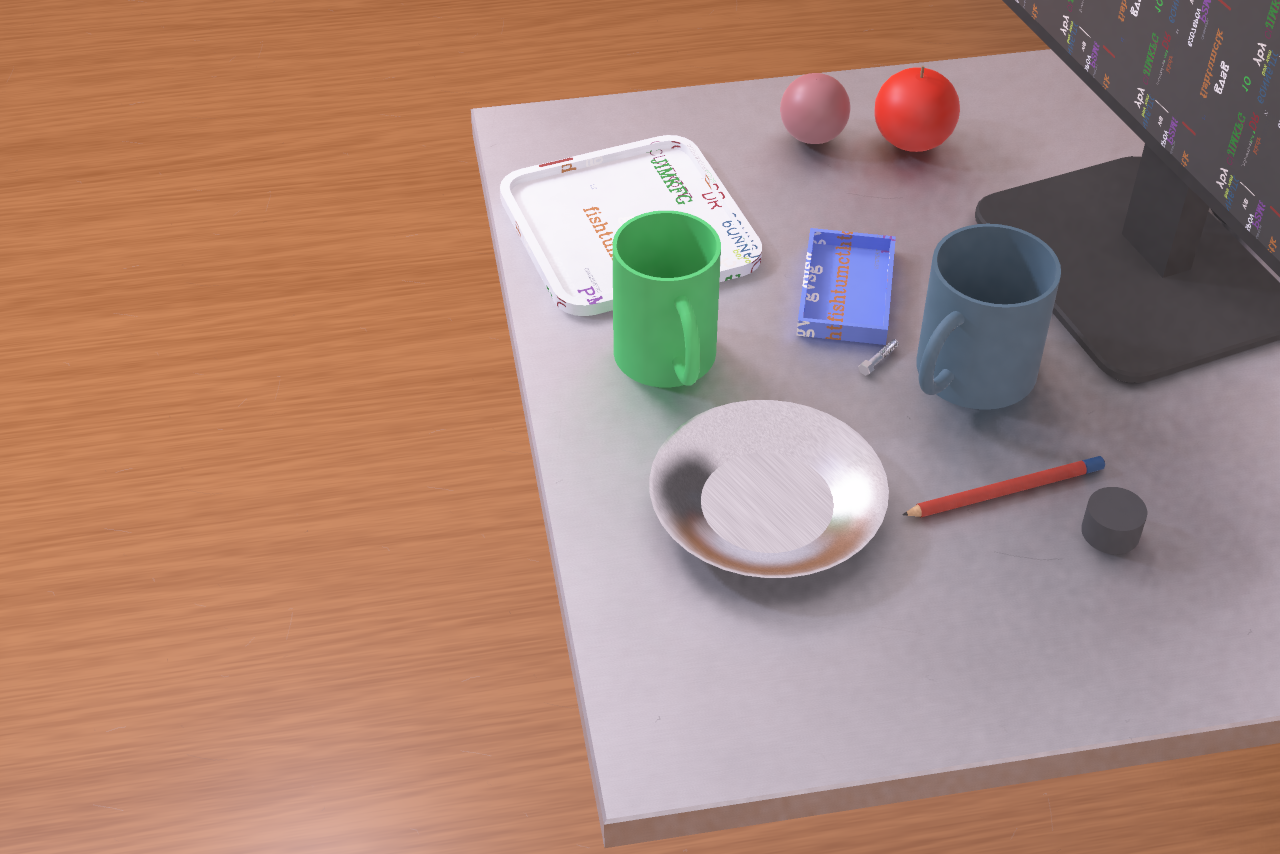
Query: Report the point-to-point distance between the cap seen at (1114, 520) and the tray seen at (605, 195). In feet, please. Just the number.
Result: 1.6
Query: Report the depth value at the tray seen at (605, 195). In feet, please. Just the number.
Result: 4.6
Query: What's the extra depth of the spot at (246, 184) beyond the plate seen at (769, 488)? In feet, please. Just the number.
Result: 4.6
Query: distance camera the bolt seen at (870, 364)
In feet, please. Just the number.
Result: 4.1
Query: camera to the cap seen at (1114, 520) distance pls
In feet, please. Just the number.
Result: 3.7
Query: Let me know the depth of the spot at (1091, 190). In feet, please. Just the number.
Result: 4.6
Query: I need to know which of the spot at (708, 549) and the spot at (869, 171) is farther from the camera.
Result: spot at (869, 171)
